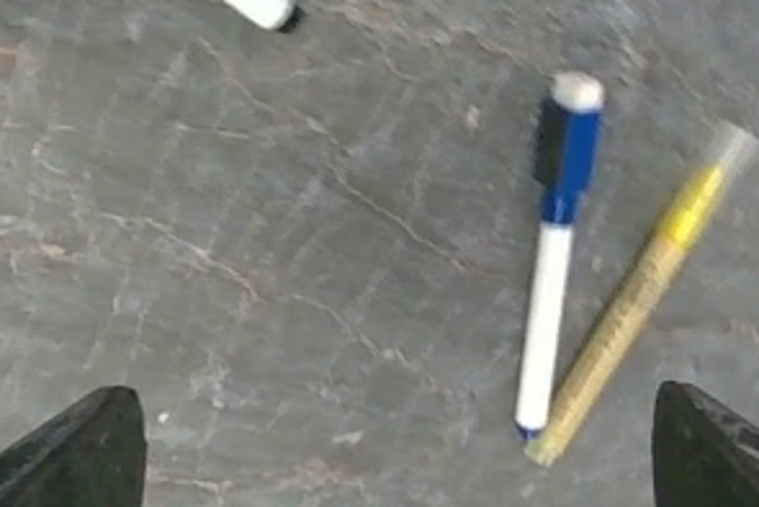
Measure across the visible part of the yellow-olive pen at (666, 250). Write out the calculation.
Physical size ~ 11.8 cm
Edges: (537, 461), (740, 130)
Size in pixels = sqrt((740 - 537)**2 + (461 - 130)**2) = 388 px
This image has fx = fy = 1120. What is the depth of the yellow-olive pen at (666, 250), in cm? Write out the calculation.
Depth = focal length * physical size / size in pixels = 1120 * 11.8 / 388 = 34.1 cm
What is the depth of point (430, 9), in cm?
26.4
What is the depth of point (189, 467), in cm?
28.8
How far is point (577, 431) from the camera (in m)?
0.365
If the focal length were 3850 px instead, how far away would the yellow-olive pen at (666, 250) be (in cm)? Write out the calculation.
Depth = focal length * physical size / size in pixels = 3850 * 11.8 / 388 = 117.1 cm
